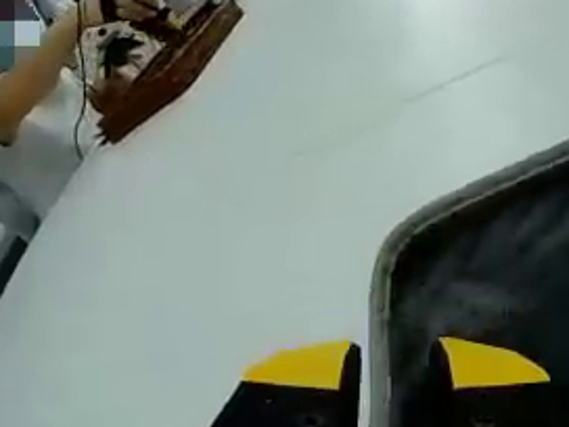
Q: The spot at (264, 118) and the spot at (346, 32): distance?
[A] 1.5 in
[B] 2.8 in
[C] 5.0 in
A: C
Q: From where the camera stands, is the spot at (346, 32) or the spot at (304, 21) closer?
[A] the spot at (304, 21)
[B] the spot at (346, 32)
A: B
Q: In this image, is the spot at (120, 354) over 5.1 in away from the camera?
[A] Yes
[B] No
A: A
Q: Camera-to-spot at (559, 130) range?
[A] 24.7 in
[B] 3.1 in
[C] 6.2 in
[D] 12.4 in
A: C
Q: The spot at (40, 350) — depth?
[A] 17.1 in
[B] 7.9 in
A: A
Q: Please tell me whether the spot at (296, 363) or the spot at (264, 118) is farther from the camera.
[A] the spot at (296, 363)
[B] the spot at (264, 118)
A: B
Q: How far is the spot at (40, 350) to the spot at (120, 354)?
[A] 18.2 in
[B] 8.7 in
A: B
